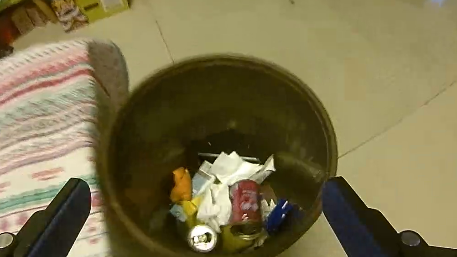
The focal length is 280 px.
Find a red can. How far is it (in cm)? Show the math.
Pixel: (244, 192)
Opposite edges: (231, 208), (259, 206)
Size in the image = √((259 - 231)² + (208 - 206)²) = 28 px
Physical size ≈ 4.2 cm
Distance = focal length × physical size / size in the image = 280 × 4.2 / 28 = 42.0 cm
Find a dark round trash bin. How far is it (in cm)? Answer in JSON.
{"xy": [214, 103], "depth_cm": 40.6}
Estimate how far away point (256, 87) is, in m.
0.370
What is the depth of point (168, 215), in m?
0.461
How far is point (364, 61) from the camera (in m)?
0.710
